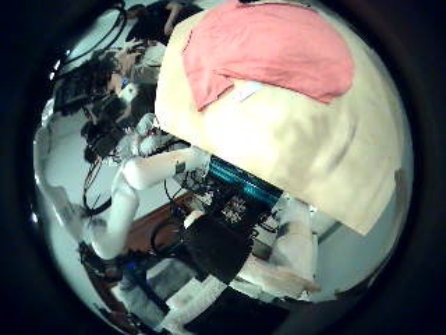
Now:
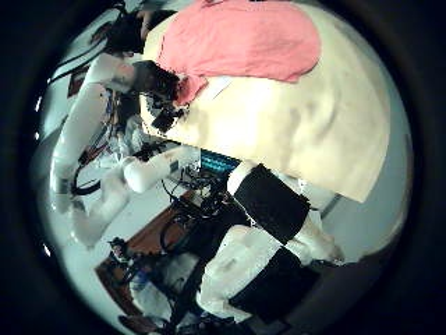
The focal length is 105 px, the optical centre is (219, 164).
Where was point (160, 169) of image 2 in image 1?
[165, 169]
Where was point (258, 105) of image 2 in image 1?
[284, 119]
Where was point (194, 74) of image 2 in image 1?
[220, 74]
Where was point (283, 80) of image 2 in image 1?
[316, 98]
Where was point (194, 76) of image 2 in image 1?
[219, 75]
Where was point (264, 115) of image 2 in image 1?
[288, 131]
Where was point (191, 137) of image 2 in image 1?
[204, 140]
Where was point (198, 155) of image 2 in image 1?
[207, 161]
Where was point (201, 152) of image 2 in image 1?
[211, 158]
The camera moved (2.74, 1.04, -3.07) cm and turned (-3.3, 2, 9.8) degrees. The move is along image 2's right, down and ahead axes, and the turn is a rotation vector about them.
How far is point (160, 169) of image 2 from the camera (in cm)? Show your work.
Same point in image 1: (165, 169)
Lens distortion: too large to triangulate
Estimated depth: about 35.5 cm
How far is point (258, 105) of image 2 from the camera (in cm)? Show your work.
Same point in image 1: (284, 119)
Lens distortion: too large to triangulate
Estimated depth: about 25.9 cm
